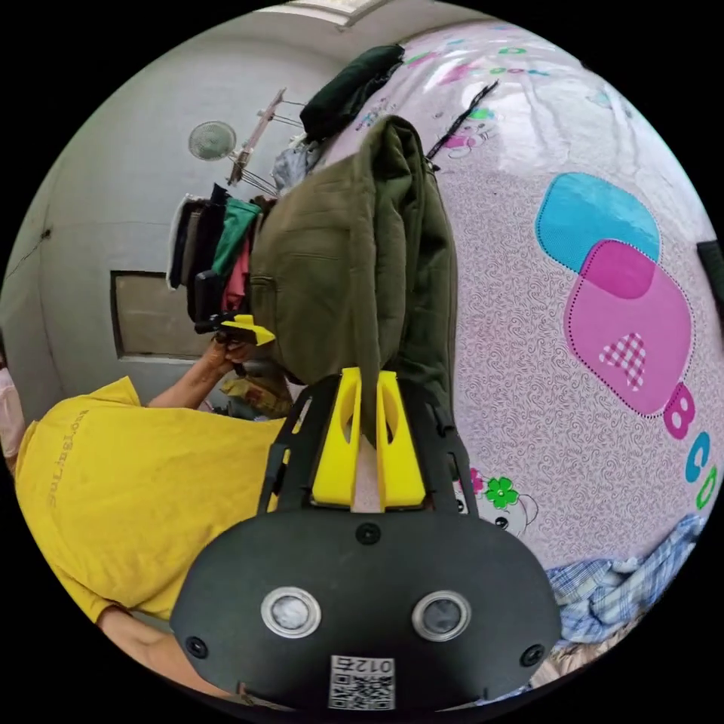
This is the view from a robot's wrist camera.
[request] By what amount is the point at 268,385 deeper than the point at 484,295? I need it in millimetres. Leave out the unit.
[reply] 2470
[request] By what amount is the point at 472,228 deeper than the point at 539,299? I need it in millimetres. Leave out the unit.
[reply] 55
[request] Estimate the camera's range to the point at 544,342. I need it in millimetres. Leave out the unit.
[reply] 168
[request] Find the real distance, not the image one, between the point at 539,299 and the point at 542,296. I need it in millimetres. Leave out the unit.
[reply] 6
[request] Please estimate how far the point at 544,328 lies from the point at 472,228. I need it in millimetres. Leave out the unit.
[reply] 162
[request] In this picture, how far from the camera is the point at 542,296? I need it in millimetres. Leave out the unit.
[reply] 167
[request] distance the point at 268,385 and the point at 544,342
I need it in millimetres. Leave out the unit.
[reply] 2929
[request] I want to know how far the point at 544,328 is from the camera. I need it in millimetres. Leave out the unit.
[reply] 167
